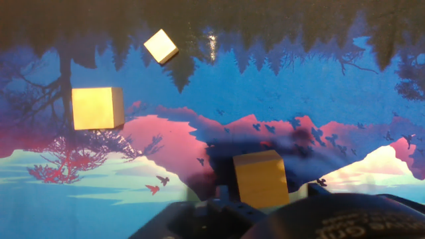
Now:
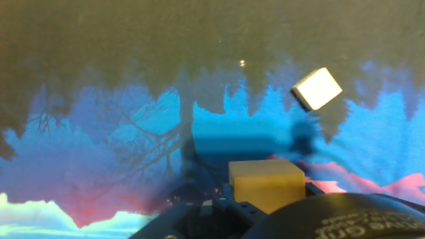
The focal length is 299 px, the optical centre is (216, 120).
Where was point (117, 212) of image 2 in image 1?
[14, 150]
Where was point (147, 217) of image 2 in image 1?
[38, 154]
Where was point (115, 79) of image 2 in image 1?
[6, 42]
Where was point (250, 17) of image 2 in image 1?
out of view
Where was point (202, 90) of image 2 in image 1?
[77, 49]
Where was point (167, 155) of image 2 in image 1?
[52, 102]
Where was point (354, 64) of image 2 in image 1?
[197, 28]
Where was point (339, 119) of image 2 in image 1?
[188, 72]
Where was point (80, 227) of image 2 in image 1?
out of view
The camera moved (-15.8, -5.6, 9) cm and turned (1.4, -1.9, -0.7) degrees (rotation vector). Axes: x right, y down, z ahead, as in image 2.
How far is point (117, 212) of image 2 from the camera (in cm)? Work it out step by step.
Same point in image 1: (14, 150)
Lens distortion: small
Without the rotation = (14, 150) rotated by (-1.4, 1.9, 0.7) degrees = (27, 154)
Parallax in x = 27 - 117 = -90 px
Pixels from centre = 27 - 216 = -189 px
Depth = (focal length * move right - pixels from centre * move ahead) / parallax = (299 * (-15.8) - (-189) * 9) / (-90) = (-4724.2 - (-1701)) / (-90) = -3023.2 / (-90) = 33.6 cm
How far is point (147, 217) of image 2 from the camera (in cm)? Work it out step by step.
Same point in image 1: (38, 154)
Lens distortion: small
Without the rotation = (38, 154) rotated by (-1.4, 1.9, 0.7) degrees = (50, 159)
Parallax in x = 50 - 147 = -97 px
Pixels from centre = 50 - 216 = -166 px
Depth = (focal length * move right - pixels from centre * move ahead) / parallax = (299 * (-15.8) - (-166) * 9) / (-97) = (-4724.2 - (-1494)) / (-97) = -3230.2 / (-97) = 33.3 cm
